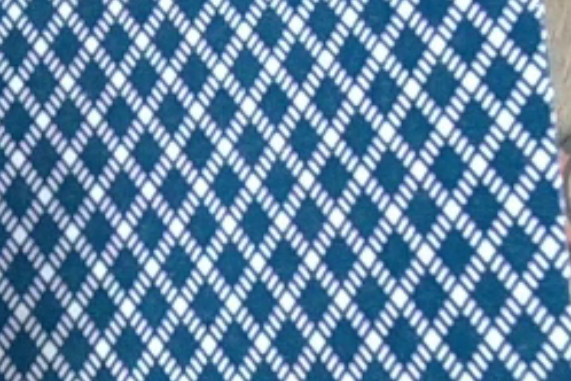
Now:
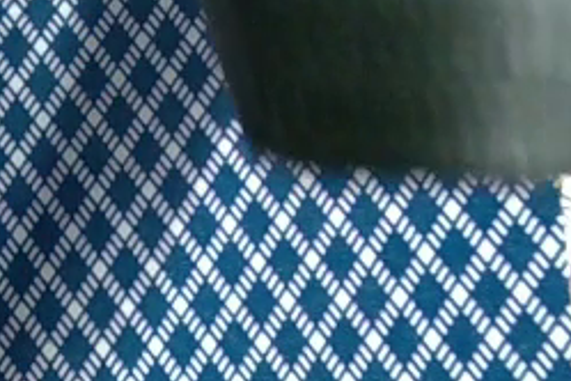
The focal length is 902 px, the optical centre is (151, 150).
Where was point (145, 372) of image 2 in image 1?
moved
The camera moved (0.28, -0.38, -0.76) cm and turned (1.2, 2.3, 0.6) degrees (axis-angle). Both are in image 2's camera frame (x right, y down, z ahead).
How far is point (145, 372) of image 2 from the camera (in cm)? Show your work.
In image 1: it moved, so can't triangulate
Depth by eye: about 6.6 cm
